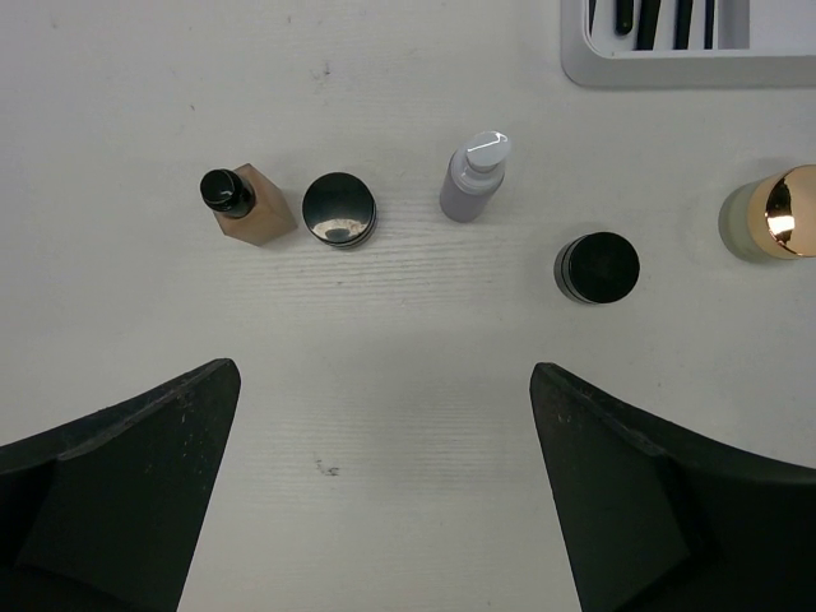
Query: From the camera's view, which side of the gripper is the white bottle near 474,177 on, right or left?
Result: right
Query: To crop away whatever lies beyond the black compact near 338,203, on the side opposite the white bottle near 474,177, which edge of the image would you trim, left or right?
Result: left
